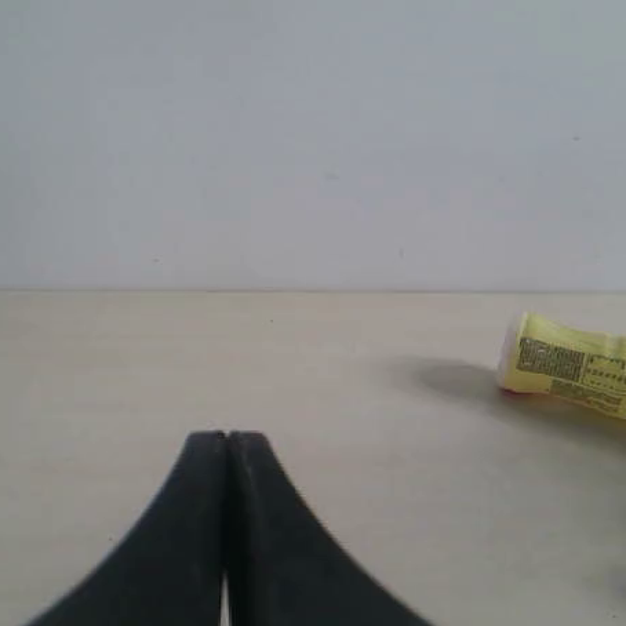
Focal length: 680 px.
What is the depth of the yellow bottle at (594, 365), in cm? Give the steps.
Physical size ≈ 5.8 cm
Edges: (582, 406), (604, 333)
Size in the image = √((604 - 582)² + (406 - 333)²) = 76 px
Distance from the camera = focal length · physical size / size in the image = 680 · 5.8 / 76 = 51.9 cm
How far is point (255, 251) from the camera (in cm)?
70.6
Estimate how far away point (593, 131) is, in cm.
65.9
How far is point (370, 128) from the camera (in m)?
0.65
